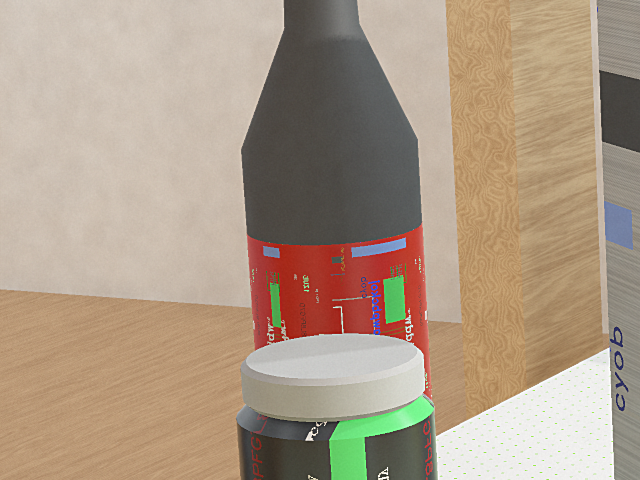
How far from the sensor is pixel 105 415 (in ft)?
12.928

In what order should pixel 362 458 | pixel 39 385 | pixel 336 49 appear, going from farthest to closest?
pixel 39 385 → pixel 336 49 → pixel 362 458

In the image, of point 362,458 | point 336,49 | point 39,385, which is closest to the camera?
point 362,458

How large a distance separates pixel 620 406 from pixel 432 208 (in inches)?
139.89

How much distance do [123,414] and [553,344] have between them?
87.6 centimetres

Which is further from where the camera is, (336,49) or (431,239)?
(431,239)

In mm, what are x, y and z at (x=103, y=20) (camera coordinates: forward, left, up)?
(4706, 455, 461)

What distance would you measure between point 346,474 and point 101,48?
13.232ft

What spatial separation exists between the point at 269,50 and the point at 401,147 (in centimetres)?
360.1

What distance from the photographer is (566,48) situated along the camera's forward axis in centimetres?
341.1

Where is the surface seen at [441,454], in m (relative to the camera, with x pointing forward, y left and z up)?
(1.137, -0.062, -0.109)

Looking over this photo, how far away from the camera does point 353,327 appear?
0.939m

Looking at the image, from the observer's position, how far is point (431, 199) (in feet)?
14.463

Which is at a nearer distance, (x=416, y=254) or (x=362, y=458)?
(x=362, y=458)

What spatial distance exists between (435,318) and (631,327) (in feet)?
11.876

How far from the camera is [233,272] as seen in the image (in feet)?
15.344

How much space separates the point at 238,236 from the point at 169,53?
1.330 ft

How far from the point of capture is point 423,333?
0.964 meters

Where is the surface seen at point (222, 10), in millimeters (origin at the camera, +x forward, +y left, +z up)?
(4556, 198, 467)

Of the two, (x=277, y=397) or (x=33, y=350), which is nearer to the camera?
(x=277, y=397)

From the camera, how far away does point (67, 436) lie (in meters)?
3.827

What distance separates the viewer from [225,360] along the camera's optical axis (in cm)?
426.2

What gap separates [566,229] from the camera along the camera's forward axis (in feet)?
11.316
